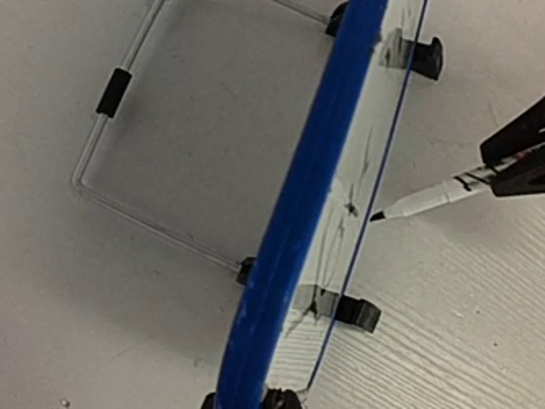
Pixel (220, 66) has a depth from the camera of 0.314 m.
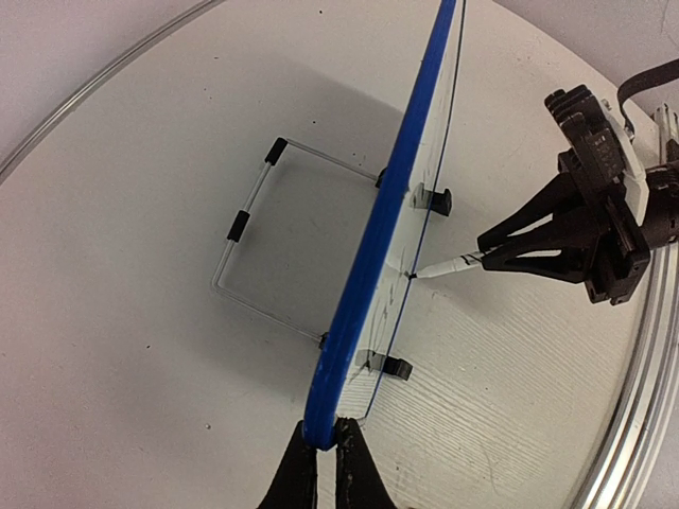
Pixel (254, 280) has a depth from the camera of 0.295 m.
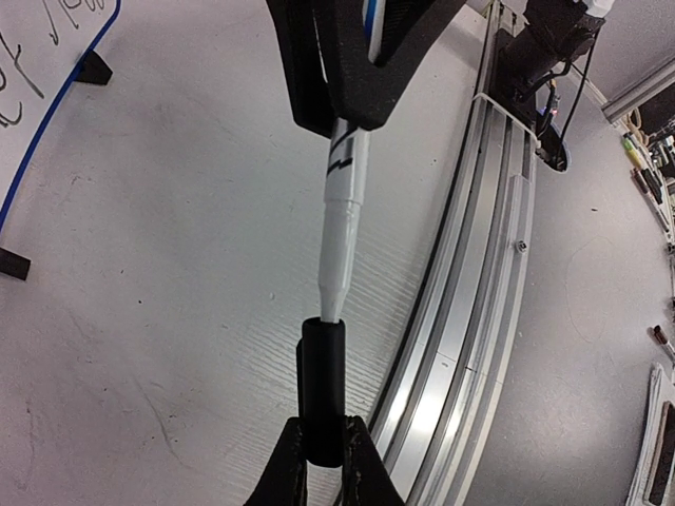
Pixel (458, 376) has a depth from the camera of 0.234 m.
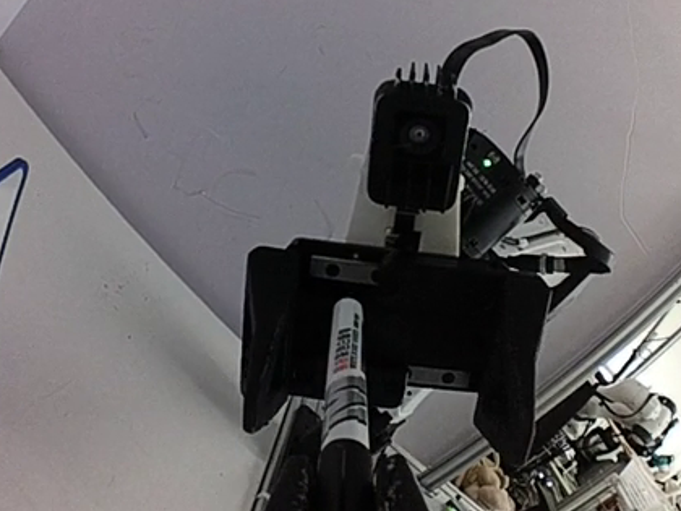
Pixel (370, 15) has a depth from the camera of 0.717 m.
